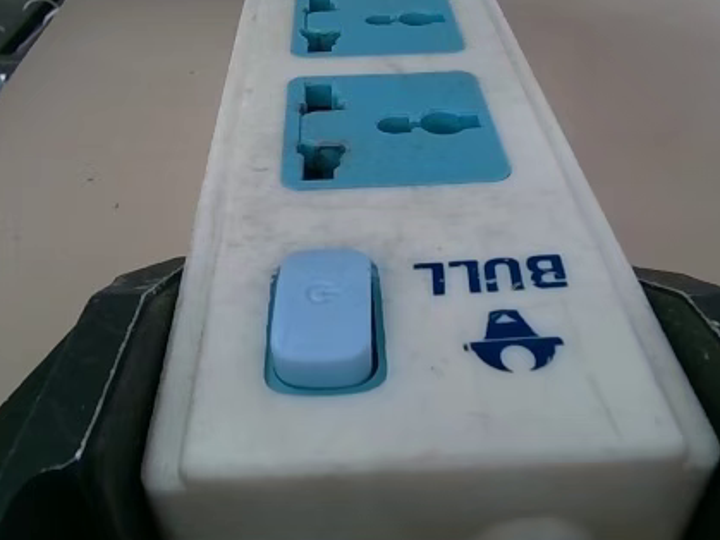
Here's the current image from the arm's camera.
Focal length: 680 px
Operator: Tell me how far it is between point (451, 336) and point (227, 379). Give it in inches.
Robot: About 0.9 inches
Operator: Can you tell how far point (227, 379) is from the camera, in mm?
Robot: About 69 millimetres
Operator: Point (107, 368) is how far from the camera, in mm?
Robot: About 67 millimetres
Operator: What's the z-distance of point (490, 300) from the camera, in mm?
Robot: About 76 millimetres
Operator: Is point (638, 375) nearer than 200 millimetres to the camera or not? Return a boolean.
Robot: True
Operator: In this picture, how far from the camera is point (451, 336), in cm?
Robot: About 7.3 centimetres
